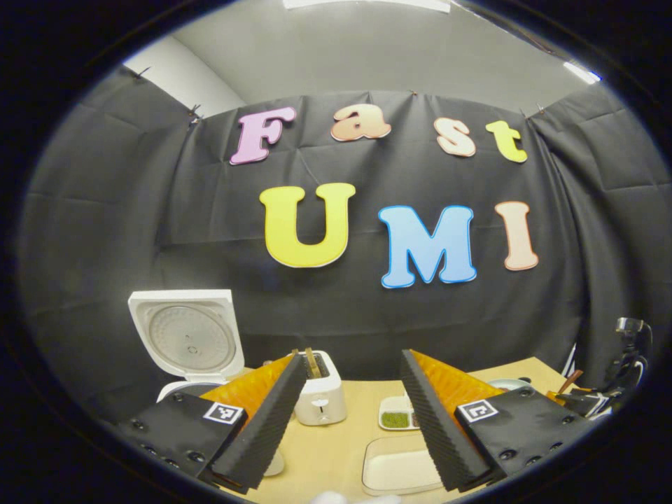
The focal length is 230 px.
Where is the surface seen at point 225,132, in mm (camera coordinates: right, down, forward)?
(-590, -706, 913)

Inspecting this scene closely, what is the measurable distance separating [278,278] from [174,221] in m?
0.628

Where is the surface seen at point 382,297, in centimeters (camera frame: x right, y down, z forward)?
(17.0, 19.0, 79.6)

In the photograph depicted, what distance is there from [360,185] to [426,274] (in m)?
0.463

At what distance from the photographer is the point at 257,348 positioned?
2.700 ft

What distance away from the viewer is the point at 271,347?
82.1 centimetres

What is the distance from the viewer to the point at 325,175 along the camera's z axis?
0.853 meters

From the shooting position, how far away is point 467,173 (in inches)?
31.13

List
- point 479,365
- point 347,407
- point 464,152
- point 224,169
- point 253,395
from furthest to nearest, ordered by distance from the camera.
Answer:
point 224,169
point 464,152
point 479,365
point 347,407
point 253,395

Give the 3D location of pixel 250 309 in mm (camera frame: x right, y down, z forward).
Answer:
(-350, 263, 832)

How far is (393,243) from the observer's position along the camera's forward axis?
31.60 inches

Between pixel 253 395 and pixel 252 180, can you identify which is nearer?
pixel 253 395

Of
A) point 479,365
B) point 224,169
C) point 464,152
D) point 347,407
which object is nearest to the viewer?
point 347,407

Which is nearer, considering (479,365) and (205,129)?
(479,365)

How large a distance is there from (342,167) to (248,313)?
772mm

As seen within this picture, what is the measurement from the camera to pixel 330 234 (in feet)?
2.711

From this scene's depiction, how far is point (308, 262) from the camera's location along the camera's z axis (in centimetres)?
82.7

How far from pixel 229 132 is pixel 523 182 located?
1.508m

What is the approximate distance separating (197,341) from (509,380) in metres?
0.948

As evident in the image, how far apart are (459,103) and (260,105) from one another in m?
1.087

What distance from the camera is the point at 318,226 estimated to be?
84.2cm

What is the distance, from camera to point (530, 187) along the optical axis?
2.425 feet

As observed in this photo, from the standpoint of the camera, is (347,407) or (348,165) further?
(348,165)
